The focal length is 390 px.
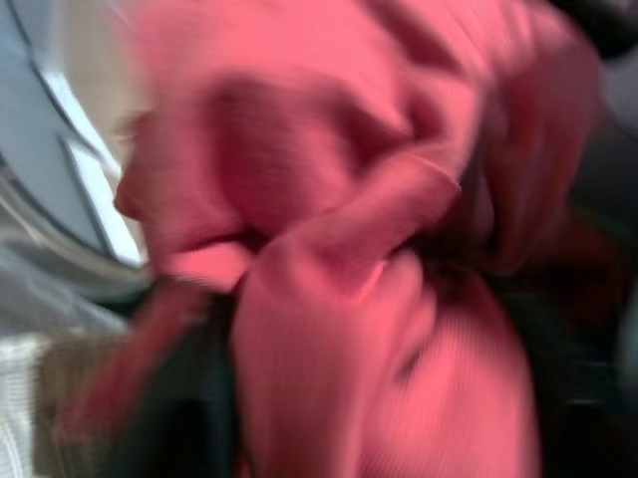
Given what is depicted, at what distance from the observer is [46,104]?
293 mm

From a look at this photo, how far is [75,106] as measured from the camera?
0.963ft

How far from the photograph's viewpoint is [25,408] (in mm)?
241

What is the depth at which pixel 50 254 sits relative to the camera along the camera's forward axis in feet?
1.040

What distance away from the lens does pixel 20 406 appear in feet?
0.782
